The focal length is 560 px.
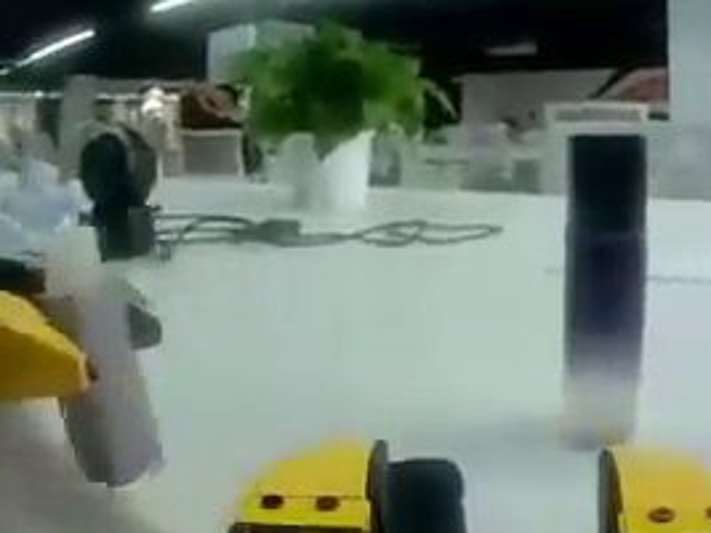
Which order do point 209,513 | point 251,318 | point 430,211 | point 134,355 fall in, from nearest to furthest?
point 134,355
point 209,513
point 251,318
point 430,211

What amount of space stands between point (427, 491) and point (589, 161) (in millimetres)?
130

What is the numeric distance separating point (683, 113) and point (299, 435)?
481.7 cm

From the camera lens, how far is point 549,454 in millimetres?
204

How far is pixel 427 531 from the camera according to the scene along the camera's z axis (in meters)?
0.15

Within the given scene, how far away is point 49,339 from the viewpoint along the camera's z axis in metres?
0.13

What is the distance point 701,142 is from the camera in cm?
118.0

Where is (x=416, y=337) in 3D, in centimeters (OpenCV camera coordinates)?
(3.7, 4.4, 35.5)

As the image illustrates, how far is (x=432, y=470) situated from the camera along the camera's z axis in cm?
15.8

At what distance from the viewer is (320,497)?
92 millimetres

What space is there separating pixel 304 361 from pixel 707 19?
4941 millimetres

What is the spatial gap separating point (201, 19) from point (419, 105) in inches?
188.62

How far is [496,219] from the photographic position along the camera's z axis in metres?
0.79

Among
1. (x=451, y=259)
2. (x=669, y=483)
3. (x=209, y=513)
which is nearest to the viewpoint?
(x=669, y=483)

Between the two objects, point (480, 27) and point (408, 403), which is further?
point (480, 27)

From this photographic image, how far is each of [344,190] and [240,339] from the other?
646 mm

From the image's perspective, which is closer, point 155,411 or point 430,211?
point 155,411

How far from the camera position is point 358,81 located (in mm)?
869

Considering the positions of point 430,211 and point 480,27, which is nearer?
point 430,211

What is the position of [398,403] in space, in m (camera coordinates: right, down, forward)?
(0.018, 0.066, 0.267)

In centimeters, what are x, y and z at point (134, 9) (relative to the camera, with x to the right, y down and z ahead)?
(-228.6, -229.6, 479.0)

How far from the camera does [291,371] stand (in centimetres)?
31.5

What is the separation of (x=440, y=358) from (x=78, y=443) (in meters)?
0.21
